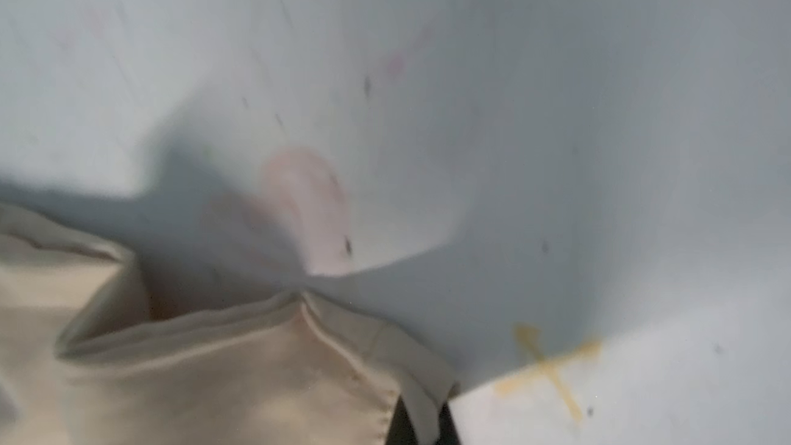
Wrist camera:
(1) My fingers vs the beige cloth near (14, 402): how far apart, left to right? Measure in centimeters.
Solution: 10.4 cm to the left
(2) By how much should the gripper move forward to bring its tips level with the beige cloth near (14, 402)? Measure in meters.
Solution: 0.011 m
